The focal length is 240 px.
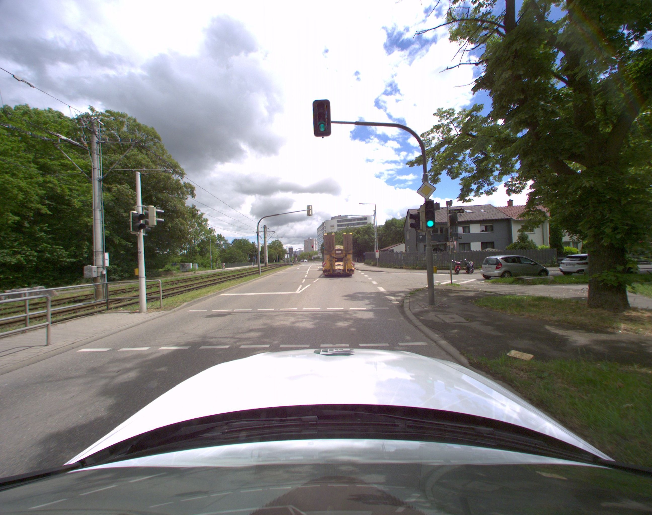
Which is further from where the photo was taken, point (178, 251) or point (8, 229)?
point (178, 251)

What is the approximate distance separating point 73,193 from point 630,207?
29.6m

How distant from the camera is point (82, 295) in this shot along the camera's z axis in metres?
12.8

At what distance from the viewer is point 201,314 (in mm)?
6862

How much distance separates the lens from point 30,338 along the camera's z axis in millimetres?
4794

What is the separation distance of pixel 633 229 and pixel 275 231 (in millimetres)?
48303

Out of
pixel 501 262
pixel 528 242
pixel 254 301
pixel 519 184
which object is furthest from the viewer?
pixel 528 242

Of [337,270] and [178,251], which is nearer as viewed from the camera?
[337,270]

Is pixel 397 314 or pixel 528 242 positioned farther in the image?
pixel 528 242

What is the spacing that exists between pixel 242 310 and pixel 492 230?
39139mm

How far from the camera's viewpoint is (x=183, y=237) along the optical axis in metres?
31.4

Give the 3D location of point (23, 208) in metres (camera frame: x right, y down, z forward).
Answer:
(-19.90, -3.02, 15.81)

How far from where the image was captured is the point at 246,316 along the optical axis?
656 centimetres

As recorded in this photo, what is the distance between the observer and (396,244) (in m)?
49.7

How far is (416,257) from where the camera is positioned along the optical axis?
2735cm

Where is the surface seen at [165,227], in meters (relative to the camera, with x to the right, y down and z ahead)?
(-17.98, -3.02, 26.53)

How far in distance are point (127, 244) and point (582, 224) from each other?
31101 mm

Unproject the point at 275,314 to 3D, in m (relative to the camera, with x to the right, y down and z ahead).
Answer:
(-1.50, 1.57, 6.61)

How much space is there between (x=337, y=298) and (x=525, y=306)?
18.2ft

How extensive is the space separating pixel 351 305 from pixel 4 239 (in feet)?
76.9

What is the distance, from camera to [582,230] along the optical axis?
17.2ft

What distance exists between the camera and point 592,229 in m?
5.21

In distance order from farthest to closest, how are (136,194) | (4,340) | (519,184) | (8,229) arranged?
1. (8,229)
2. (519,184)
3. (136,194)
4. (4,340)
